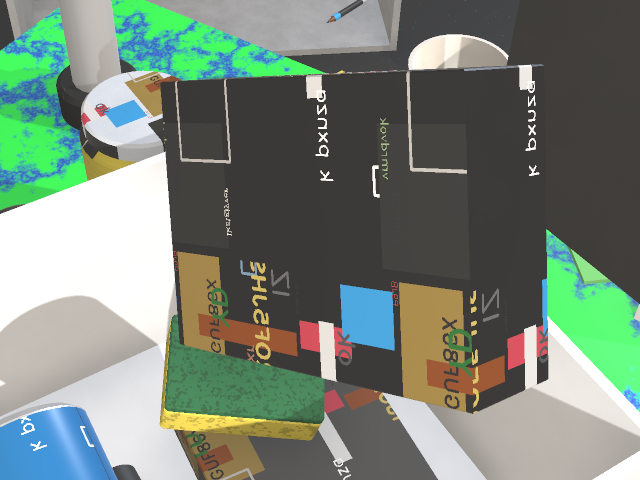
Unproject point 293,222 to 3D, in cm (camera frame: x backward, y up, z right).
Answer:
(-51.8, 0.9, -1.3)

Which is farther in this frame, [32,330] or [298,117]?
[32,330]

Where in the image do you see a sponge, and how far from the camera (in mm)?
(236, 395), 612 mm

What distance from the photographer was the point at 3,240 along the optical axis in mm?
581

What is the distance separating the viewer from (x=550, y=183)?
0.653 metres

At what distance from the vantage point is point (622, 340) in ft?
2.447

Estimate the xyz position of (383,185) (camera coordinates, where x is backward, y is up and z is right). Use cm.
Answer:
(-47.3, 2.5, 2.9)

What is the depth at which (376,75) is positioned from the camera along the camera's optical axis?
466mm

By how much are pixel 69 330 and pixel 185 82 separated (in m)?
0.196

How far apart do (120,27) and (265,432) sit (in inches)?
19.35

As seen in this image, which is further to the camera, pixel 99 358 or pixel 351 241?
pixel 99 358

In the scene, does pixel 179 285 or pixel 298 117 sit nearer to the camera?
pixel 298 117

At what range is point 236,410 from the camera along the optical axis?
0.607 meters

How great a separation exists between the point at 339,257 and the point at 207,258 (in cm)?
10.0

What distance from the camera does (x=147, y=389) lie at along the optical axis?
70.0 cm

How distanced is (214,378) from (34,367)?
0.132m

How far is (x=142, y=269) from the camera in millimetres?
662

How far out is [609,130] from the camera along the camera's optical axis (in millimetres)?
590
